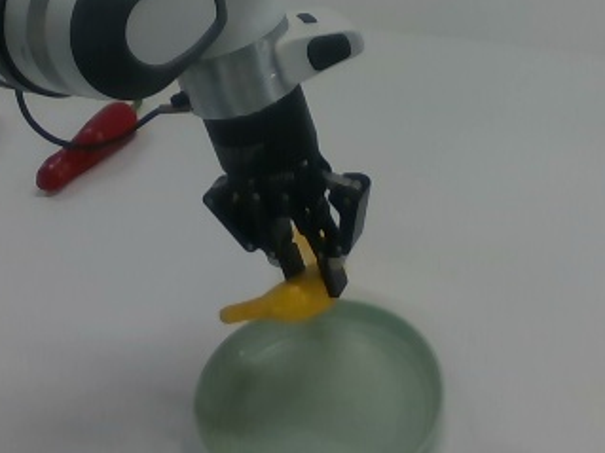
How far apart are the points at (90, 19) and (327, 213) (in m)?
0.274
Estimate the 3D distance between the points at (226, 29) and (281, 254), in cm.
21.2
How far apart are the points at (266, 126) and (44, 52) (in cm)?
17.2
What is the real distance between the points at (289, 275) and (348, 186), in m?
0.106
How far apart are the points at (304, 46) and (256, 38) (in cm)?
3.8
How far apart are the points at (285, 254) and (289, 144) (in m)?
0.118
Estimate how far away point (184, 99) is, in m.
0.800
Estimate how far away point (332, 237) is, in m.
0.854
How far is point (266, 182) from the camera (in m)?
0.841
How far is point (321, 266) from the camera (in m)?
0.862
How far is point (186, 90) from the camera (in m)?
0.787
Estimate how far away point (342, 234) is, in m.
0.833
